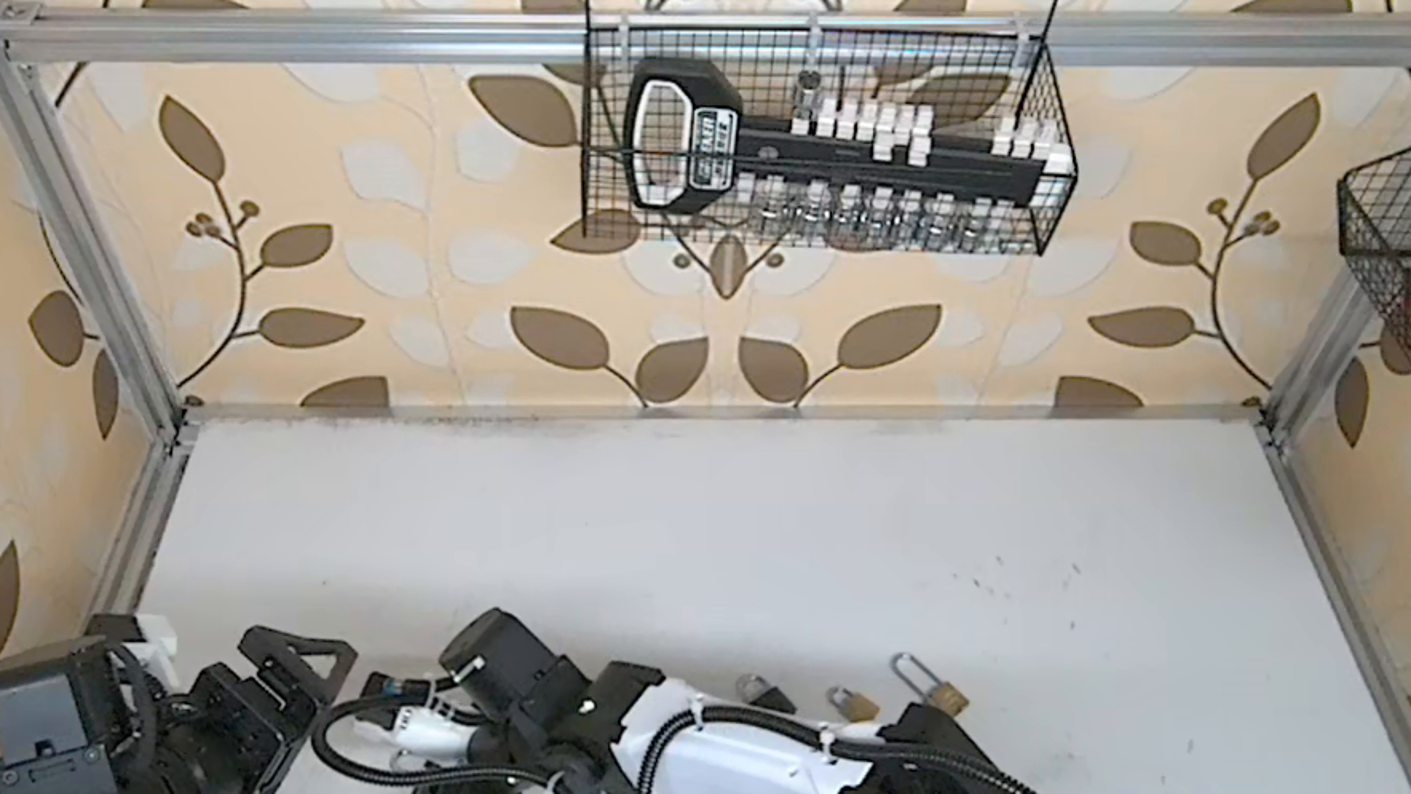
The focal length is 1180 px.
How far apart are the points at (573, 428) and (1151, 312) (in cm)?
59.0
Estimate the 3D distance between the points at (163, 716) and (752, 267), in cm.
70.4
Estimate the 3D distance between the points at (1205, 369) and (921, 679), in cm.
49.2
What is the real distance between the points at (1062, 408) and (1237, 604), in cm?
28.9
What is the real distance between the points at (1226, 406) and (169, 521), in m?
1.105
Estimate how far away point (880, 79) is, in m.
0.965
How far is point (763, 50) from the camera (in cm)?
93.3
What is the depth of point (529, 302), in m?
1.158
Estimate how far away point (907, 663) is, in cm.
102.9
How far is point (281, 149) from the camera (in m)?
1.034
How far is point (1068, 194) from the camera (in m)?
0.857
